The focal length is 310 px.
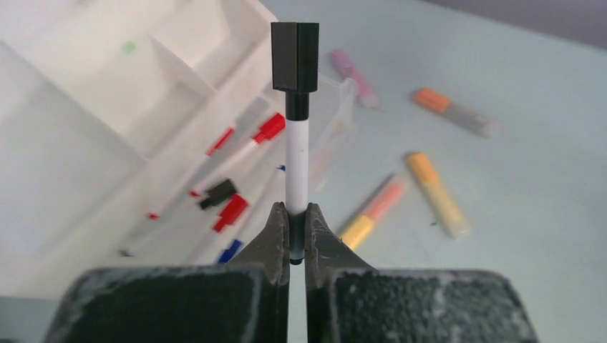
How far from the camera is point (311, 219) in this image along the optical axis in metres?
0.116

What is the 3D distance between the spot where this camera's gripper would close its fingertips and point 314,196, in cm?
25.3

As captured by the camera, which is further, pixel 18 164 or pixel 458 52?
pixel 458 52

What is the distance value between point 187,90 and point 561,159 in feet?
1.447

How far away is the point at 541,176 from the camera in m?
0.378

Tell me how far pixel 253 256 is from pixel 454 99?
0.441 m

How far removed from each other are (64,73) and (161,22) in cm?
8.2

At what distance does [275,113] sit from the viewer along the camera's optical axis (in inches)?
10.95

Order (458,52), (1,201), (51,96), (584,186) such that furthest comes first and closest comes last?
1. (458,52)
2. (584,186)
3. (51,96)
4. (1,201)

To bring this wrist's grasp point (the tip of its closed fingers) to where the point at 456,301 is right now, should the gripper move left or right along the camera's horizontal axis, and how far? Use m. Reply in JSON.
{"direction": "right", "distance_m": 0.017}

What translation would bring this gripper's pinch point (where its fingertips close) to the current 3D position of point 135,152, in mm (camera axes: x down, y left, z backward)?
(-31, 107, -47)

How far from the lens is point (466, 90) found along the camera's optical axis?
0.442 m

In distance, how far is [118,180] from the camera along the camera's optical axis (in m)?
0.207

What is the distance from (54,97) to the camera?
245 millimetres

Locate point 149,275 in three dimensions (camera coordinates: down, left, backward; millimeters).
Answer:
(11, 17, -33)

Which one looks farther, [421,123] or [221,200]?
[421,123]

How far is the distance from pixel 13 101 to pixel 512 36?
620 millimetres

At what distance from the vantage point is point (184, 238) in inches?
9.92

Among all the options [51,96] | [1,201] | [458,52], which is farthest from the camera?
[458,52]

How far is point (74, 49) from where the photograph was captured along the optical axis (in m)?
0.214

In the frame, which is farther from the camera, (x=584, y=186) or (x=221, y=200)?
(x=584, y=186)

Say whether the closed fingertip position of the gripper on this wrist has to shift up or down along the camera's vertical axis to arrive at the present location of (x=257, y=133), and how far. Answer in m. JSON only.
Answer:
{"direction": "up", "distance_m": 0.053}

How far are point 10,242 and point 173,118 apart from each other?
126mm

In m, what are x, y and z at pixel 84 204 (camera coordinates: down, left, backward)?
(0.021, 0.147, -0.203)

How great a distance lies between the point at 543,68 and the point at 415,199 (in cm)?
28.3

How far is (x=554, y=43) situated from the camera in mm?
459

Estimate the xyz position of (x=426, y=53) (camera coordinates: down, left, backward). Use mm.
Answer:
(-188, -191, -480)
